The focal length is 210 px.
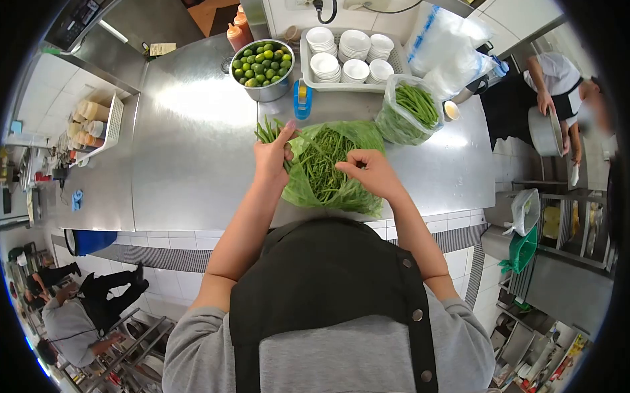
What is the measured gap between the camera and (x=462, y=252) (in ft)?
5.120

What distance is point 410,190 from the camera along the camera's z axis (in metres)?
0.615

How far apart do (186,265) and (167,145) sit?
1.272m

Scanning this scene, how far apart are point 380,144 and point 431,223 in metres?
1.363

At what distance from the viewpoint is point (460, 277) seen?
60.91 inches

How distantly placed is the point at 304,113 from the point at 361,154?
0.249 meters

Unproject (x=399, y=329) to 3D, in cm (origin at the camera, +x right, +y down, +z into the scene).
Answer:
(9.2, 14.3, 17.3)

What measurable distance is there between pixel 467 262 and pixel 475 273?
23.5 cm

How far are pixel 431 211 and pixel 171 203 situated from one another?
34.96 inches

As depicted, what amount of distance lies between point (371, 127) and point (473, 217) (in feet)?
5.645

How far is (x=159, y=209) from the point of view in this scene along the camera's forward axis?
589 millimetres

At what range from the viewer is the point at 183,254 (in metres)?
1.396

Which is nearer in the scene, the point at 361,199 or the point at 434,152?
the point at 361,199

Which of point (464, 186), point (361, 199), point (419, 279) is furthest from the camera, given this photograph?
point (464, 186)

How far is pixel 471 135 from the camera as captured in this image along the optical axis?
605 mm

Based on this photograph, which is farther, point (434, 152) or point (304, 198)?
point (434, 152)

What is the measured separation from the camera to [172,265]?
1.403m

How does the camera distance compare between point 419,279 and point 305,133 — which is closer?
point 419,279

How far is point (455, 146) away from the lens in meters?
0.605

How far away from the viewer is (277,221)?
590 mm

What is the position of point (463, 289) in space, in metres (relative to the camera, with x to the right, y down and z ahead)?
(1.533, 0.947, 1.532)

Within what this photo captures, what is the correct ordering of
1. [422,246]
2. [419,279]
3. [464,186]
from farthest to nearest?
[464,186] → [422,246] → [419,279]

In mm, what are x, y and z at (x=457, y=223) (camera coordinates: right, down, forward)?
(1279, 235, 1509)
